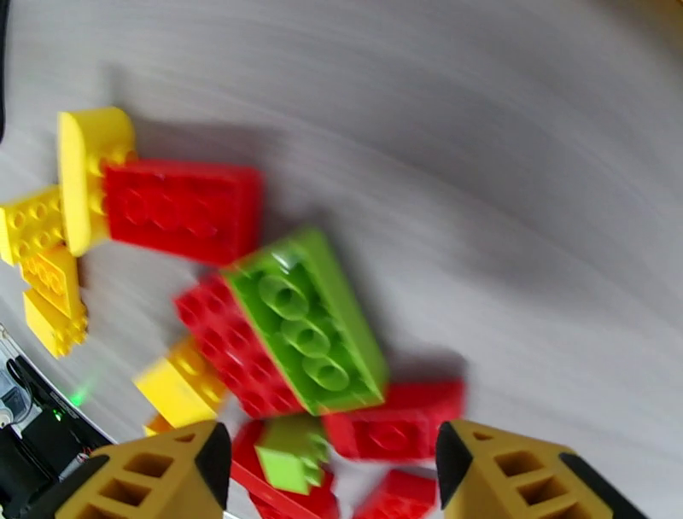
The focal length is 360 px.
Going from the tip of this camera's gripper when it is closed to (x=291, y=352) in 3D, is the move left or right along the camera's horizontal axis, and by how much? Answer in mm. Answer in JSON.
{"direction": "left", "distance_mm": 20}

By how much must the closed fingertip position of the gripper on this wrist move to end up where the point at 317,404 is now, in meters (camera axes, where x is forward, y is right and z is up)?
(0.040, -0.011, -0.005)

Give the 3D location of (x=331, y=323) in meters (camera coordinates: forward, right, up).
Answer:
(0.121, -0.002, -0.020)

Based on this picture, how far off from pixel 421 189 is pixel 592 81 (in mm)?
78

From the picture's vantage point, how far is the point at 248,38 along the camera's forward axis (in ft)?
0.354

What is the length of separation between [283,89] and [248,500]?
270 mm

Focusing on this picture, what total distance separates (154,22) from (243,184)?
93mm

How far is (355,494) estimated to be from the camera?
188 millimetres

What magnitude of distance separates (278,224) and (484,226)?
7.4 centimetres

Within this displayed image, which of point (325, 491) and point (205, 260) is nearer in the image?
point (205, 260)

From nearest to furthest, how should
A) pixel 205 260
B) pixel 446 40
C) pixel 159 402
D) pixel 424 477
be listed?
pixel 446 40, pixel 205 260, pixel 159 402, pixel 424 477

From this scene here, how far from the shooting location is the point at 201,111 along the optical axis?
0.402 ft

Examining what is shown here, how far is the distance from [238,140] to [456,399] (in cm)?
12.9

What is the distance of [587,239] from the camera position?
0.349 feet

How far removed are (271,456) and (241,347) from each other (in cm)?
5.4

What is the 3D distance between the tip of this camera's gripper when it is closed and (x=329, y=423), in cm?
5.4

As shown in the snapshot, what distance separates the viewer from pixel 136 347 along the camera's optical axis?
183 mm

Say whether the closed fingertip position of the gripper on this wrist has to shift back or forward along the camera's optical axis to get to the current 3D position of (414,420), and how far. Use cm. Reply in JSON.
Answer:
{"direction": "forward", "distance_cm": 3.9}

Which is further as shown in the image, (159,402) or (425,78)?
(159,402)

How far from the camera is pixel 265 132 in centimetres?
12.1

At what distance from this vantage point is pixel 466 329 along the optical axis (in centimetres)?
13.0

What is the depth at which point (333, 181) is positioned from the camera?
12.2 cm

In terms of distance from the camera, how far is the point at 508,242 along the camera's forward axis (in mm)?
115

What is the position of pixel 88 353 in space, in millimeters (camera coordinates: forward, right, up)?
(206, -182, -65)

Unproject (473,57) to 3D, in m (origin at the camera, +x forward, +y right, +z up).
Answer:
(0.095, 0.043, 0.066)

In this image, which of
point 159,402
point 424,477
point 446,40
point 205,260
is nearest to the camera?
point 446,40

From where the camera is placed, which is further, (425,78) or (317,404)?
(317,404)
